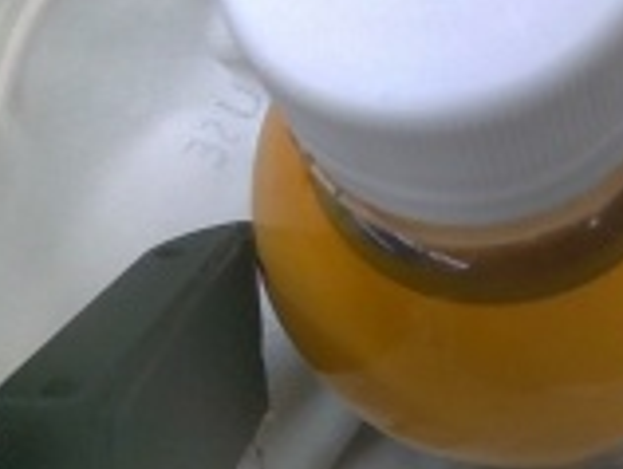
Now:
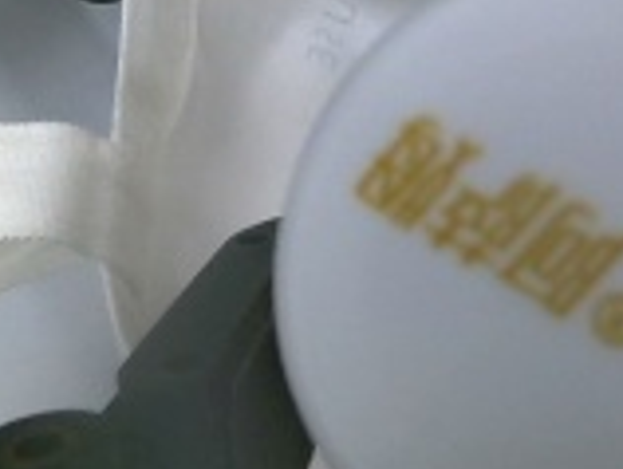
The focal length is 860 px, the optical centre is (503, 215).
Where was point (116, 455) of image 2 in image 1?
on the gripper
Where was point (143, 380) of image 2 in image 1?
on the gripper
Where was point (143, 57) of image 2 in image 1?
out of view
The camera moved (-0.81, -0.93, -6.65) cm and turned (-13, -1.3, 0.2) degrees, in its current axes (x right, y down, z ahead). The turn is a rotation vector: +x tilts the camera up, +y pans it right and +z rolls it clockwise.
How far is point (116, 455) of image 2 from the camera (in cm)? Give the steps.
In image 1: it moves with the camera, so can't triangulate
Depth ≈ 6.7 cm
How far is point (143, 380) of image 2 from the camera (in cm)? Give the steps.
In image 1: it moves with the camera, so can't triangulate
Depth ≈ 7.3 cm
